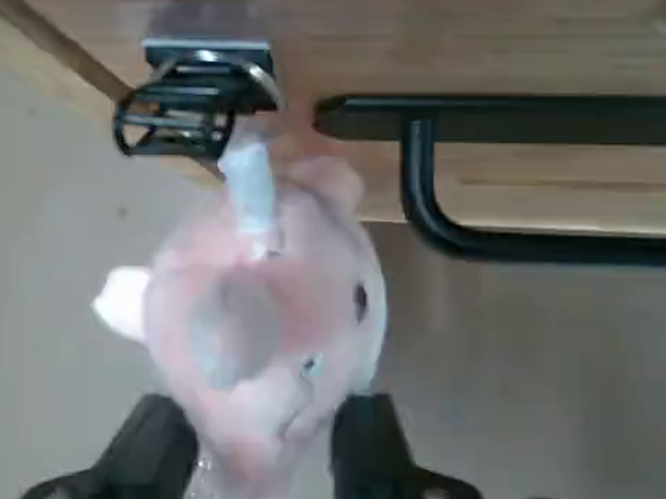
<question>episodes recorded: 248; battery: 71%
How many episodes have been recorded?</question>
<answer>248 episodes</answer>
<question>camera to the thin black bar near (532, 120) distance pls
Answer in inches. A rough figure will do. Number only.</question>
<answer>5</answer>
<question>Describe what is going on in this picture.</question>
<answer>A pink plush toy with light-coloured parts sits between two dark gripper fingers at the bottom of the view. Above it is a wooden surface with a black wire-like fitting and a metal ring on the left, and a black bar with a curved rod on the right. The background below the wood is a plain greyish surface.</answer>
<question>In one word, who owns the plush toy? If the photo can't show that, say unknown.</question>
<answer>Unknown</answer>
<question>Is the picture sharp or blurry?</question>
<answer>Blurry, especially around the toy</answer>
